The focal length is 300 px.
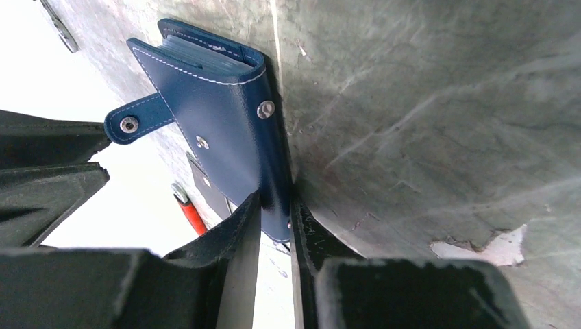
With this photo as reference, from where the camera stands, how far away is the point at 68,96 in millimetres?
559

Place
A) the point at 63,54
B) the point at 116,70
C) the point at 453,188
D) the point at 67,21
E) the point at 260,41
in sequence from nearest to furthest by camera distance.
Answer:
the point at 453,188 → the point at 260,41 → the point at 116,70 → the point at 67,21 → the point at 63,54

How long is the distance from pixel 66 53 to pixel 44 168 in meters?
0.506

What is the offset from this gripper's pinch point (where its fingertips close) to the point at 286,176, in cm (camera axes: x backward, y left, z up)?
(1.8, -0.4, 1.3)

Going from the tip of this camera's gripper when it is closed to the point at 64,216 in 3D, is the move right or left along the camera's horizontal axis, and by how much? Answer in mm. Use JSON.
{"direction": "left", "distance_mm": 118}

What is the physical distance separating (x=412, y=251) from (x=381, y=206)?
0.020 metres

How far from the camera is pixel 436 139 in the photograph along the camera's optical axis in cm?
7.1

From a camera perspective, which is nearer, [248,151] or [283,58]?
[283,58]

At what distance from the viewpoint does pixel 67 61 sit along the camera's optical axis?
0.525m

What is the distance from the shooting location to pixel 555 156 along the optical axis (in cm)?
5.4

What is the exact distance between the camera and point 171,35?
127 millimetres

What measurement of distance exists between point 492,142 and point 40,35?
65.6cm

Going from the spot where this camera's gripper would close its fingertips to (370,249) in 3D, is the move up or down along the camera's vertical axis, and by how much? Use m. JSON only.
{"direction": "down", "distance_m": 0.018}

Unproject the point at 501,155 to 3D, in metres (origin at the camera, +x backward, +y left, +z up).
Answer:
(-0.061, -0.045, 0.002)

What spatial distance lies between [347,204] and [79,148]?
0.165m

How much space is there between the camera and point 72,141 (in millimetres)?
174

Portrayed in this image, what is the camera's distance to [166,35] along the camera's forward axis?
0.138m

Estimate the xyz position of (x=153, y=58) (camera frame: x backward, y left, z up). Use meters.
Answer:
(-0.121, 0.056, 0.044)

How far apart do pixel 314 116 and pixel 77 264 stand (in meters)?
0.080

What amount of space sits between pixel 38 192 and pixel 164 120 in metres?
0.070

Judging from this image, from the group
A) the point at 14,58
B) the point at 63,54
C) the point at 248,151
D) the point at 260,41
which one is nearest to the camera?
the point at 260,41

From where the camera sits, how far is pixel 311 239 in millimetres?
88

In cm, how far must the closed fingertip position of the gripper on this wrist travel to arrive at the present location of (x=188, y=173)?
21.4

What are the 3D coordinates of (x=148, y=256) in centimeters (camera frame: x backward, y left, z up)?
(-3.5, 1.7, -1.1)

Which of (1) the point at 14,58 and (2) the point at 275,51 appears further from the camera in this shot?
(1) the point at 14,58

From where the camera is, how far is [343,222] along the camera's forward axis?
0.428 ft

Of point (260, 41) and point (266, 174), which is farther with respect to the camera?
point (266, 174)
